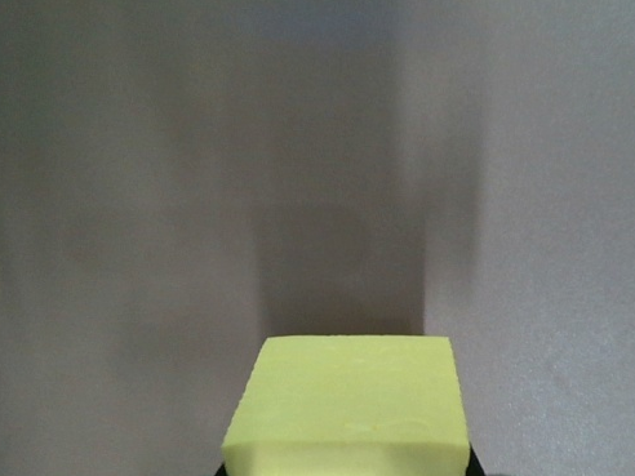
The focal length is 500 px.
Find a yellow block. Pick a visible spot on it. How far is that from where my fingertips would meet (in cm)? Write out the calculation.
Where the fingertips would meet: at (355, 444), depth ≈ 16.4 cm
Yellow block: at (347, 441), depth ≈ 11.5 cm
Ahead = object depth − fingertip depth = 11.5 − 16.4 = -4.9 cm
Right of the fingertips ≈ 0.1 cm
Down from the fingertips ≈ -1.9 cm
Distance = √(ahead² + right² + down²) = √((-4.9)² + 0.1² + (-1.9)²) = 5.3 cm
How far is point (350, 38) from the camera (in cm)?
20.0
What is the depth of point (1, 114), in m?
0.223
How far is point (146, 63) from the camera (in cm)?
21.2
